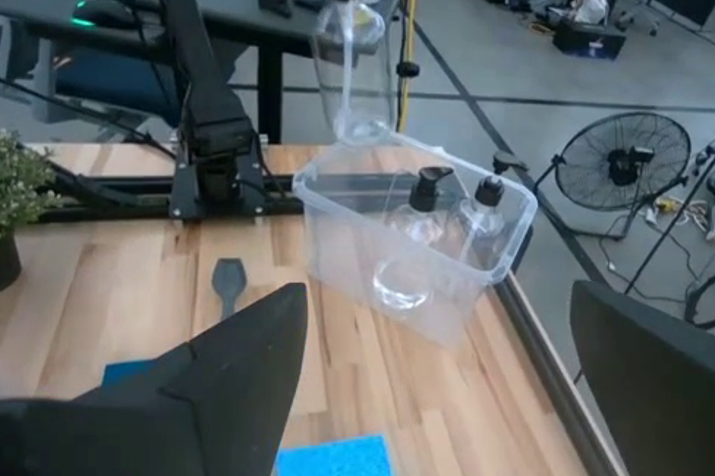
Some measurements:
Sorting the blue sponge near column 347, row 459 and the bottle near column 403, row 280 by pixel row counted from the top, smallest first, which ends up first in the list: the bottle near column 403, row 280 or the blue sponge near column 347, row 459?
The bottle

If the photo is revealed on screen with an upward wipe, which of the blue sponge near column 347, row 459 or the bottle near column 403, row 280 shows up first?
The blue sponge

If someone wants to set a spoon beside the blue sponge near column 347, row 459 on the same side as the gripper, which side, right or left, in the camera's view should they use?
Right

